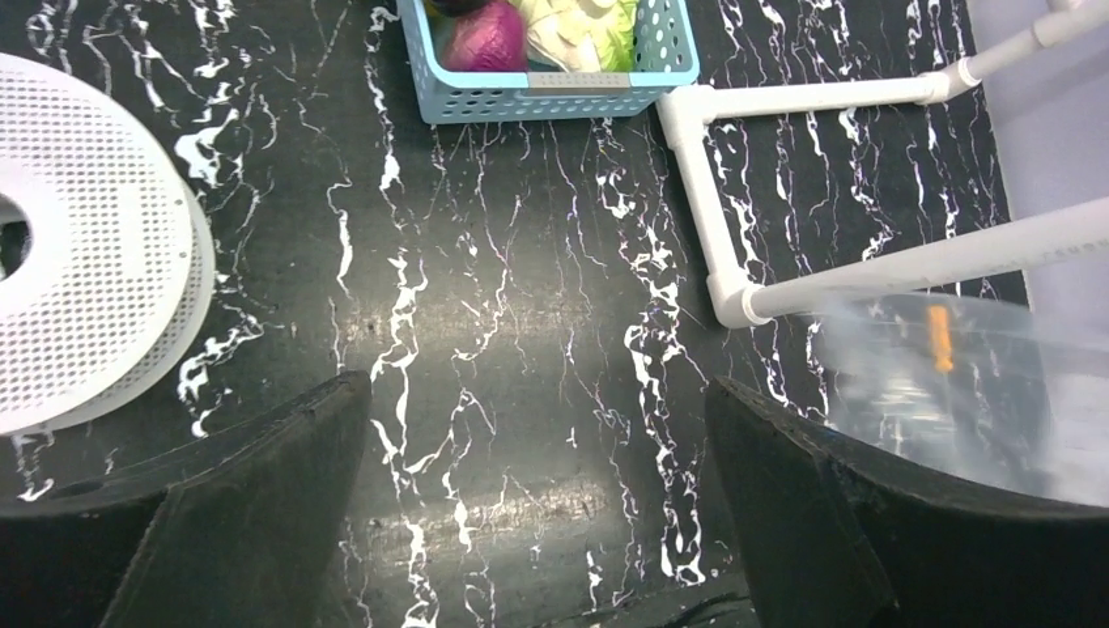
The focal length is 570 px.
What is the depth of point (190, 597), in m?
0.075
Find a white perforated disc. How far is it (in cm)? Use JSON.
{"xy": [83, 323], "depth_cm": 28.7}
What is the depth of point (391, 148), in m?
0.423
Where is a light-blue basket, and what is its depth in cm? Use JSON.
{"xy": [463, 97], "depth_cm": 39.2}
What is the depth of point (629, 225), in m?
0.484
